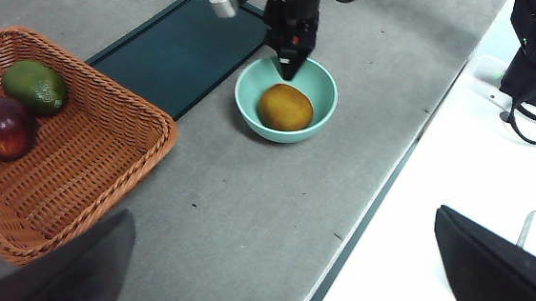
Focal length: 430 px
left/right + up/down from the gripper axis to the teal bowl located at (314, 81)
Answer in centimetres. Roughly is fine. 3 centimeters right, then 8 centimeters down
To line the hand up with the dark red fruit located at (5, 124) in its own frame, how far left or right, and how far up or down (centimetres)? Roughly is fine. 29 centimeters left, then 10 centimeters down
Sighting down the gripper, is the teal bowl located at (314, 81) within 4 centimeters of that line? No
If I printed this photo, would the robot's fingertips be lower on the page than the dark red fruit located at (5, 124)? Yes
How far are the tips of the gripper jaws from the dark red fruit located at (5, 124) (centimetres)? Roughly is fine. Approximately 44 centimeters
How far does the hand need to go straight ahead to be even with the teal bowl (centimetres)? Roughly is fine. Approximately 42 centimeters
